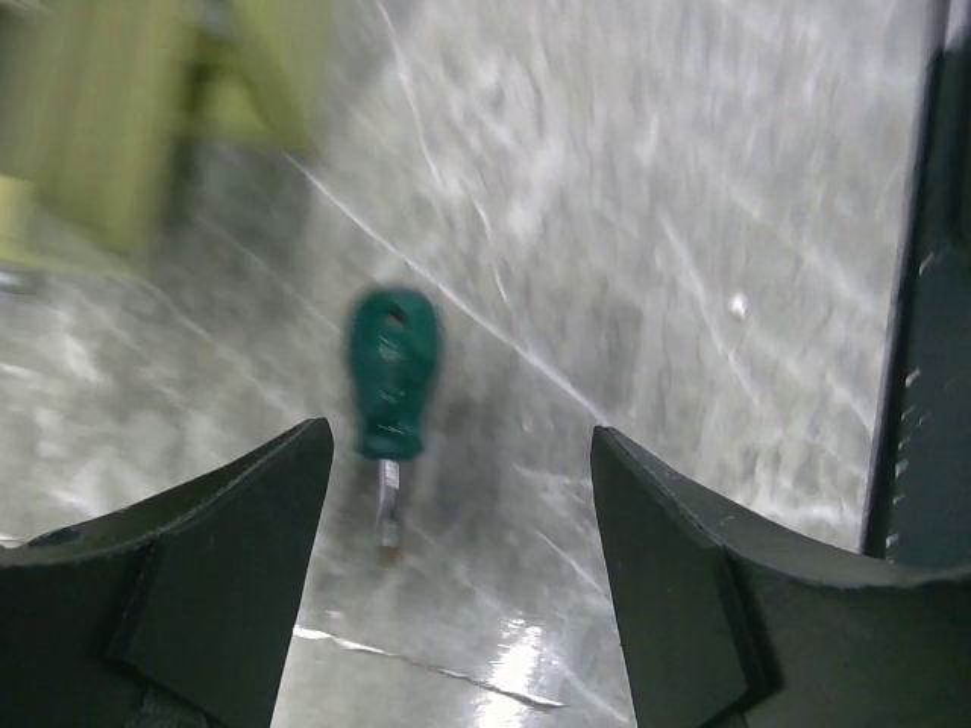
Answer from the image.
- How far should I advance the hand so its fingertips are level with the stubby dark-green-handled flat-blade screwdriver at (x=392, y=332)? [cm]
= 5.5
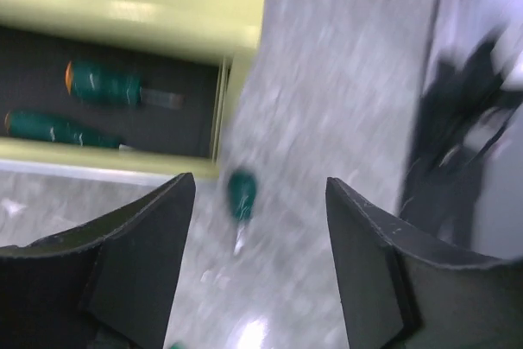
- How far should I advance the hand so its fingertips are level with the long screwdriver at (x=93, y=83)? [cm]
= 14.5
